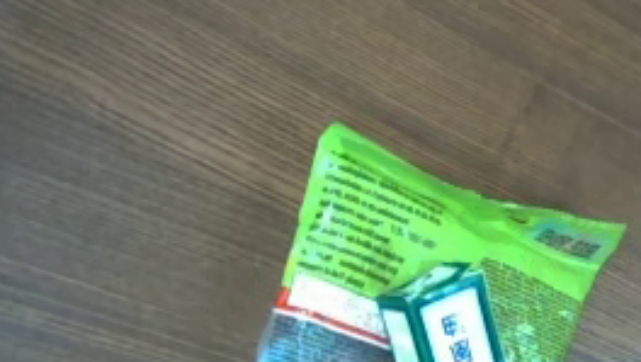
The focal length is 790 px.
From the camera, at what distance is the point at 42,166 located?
30.0 cm

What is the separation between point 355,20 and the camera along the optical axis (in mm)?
331

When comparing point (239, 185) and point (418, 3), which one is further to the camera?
point (418, 3)

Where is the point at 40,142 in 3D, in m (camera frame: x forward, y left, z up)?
(0.301, 0.095, 0.013)

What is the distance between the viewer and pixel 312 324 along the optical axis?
0.944 feet

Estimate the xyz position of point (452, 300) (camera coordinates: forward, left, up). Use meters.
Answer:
(0.280, -0.048, -0.043)

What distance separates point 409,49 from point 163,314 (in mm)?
144

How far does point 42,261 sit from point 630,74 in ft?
0.865

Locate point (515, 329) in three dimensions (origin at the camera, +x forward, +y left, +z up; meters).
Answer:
(0.312, -0.080, -0.060)

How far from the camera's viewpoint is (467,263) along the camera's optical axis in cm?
30.6

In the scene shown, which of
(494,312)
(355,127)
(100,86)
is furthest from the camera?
(355,127)

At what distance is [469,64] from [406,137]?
0.145 feet

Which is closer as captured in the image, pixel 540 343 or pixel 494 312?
pixel 494 312

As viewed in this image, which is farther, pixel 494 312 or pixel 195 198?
pixel 195 198

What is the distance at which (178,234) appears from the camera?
30.9cm

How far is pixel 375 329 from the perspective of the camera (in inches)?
11.52

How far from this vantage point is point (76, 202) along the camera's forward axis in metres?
0.302

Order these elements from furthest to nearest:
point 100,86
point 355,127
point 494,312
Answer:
point 355,127 → point 100,86 → point 494,312

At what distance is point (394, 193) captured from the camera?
0.980 feet

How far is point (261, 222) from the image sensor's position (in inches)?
12.46

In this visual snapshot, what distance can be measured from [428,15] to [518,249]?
106 millimetres

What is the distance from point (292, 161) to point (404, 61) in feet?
0.210
